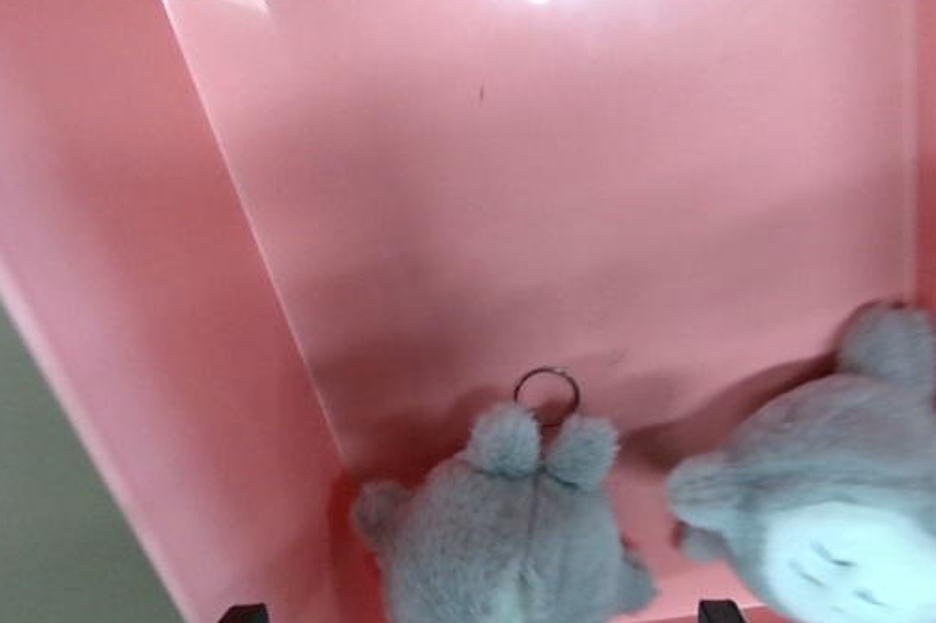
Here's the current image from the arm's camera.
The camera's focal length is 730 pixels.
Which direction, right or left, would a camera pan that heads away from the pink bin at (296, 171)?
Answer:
right
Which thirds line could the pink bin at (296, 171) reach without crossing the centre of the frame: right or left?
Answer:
left
